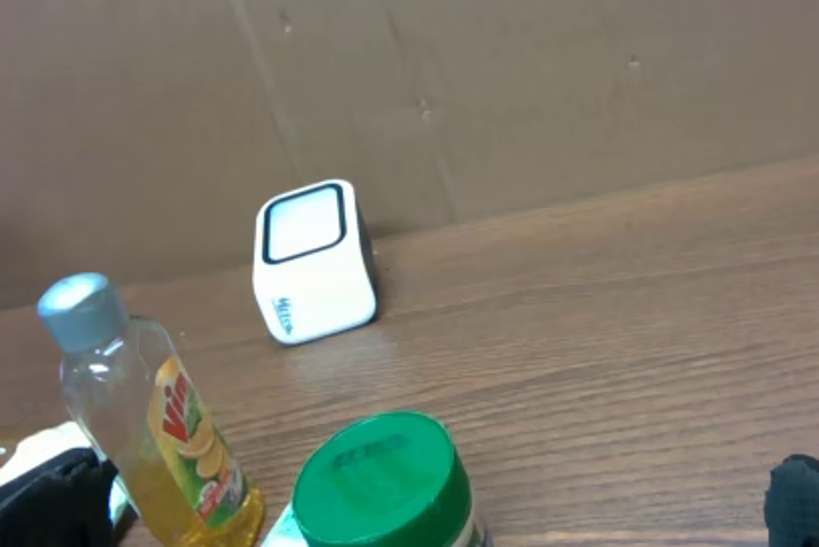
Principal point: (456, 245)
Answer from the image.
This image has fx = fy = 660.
Query: quick one: x, y, z of the white scanner from the camera in m? axes x right, y down, z forward.
Result: (-0.112, 0.014, 0.510)
Query: If the camera's axes are x right, y down, z forward, what are the coordinates of the yellow bottle relative to the camera, in m?
Result: (-0.141, 0.087, 0.305)
Query: With the camera at the origin and axes x right, y down, z forward, what are the coordinates of the green-lidded jar in m?
Result: (-0.023, 0.093, 0.235)
